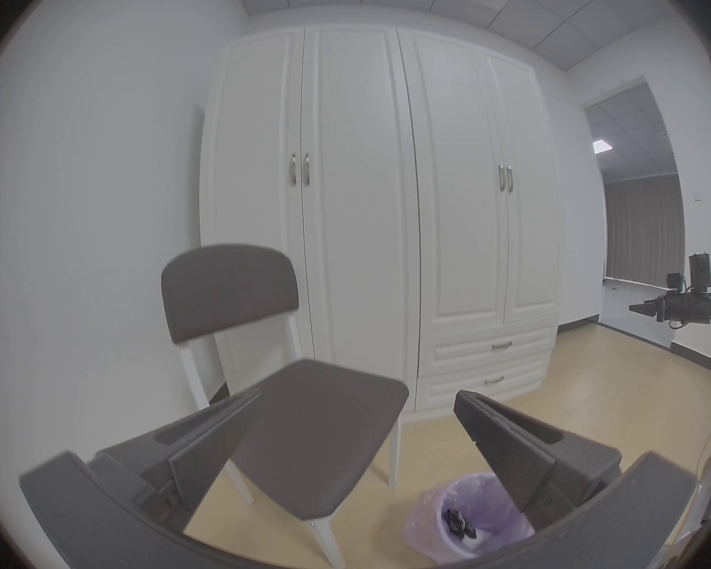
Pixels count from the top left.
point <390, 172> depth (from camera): 67.9 centimeters
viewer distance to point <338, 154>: 65.9 centimeters
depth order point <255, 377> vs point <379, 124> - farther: point <255, 377>
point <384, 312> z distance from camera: 75.3 centimeters
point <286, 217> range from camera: 68.1 centimeters
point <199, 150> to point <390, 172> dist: 99.9 centimeters
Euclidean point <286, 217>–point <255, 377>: 62.0 centimeters
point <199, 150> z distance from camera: 83.9 centimeters
